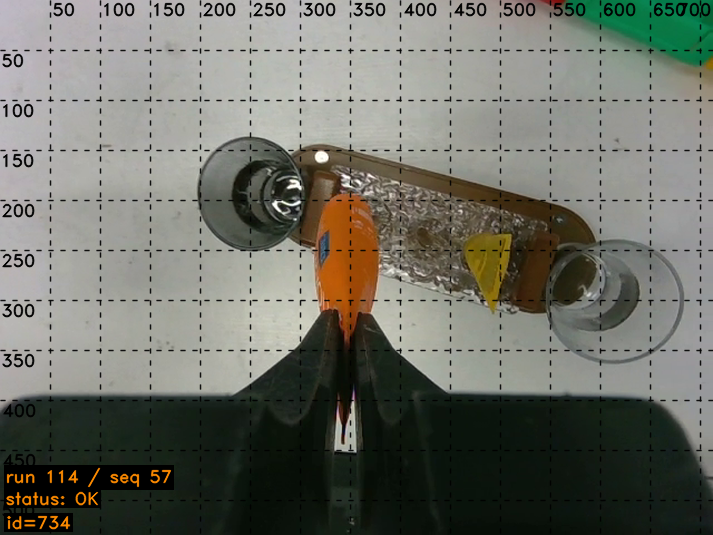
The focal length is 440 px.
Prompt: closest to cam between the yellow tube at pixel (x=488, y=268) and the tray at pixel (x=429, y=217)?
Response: The yellow tube

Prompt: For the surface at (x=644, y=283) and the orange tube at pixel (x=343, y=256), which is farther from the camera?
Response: The surface at (x=644, y=283)

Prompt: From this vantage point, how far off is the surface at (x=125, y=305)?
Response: 0.509 meters

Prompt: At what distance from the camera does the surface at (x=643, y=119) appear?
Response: 0.386 meters

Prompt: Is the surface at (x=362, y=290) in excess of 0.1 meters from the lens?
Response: Yes

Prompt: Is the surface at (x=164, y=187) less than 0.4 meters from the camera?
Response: No

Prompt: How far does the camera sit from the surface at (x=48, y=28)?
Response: 0.476 meters

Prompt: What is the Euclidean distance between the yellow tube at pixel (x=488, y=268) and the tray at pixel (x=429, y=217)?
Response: 0.080 meters

